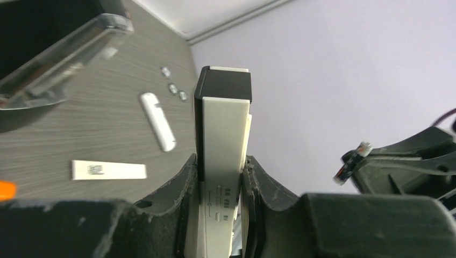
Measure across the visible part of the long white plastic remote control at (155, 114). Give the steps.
Physical span: about 14.3 cm
Opposite edges: (146, 93), (171, 150)
Span in pixels = sqrt((171 - 146)^2 + (150 - 93)^2) = 62 px
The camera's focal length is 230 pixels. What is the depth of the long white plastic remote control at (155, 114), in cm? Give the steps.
Depth = focal length * physical span / span in pixels = 230 * 14.3 / 62 = 53.0 cm
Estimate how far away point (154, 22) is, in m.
0.697
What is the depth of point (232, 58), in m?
0.907
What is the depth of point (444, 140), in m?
0.224
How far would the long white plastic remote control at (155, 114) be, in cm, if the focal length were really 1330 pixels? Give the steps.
Depth = focal length * physical span / span in pixels = 1330 * 14.3 / 62 = 306.8 cm
